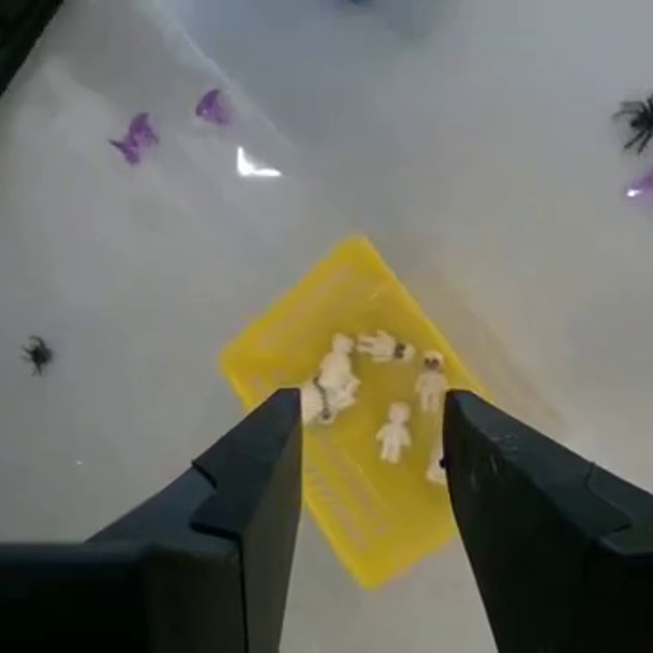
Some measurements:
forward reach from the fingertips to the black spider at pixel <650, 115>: 0.229 meters
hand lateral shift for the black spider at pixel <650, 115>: 0.155 meters to the right
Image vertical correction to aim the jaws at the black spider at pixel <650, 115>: up
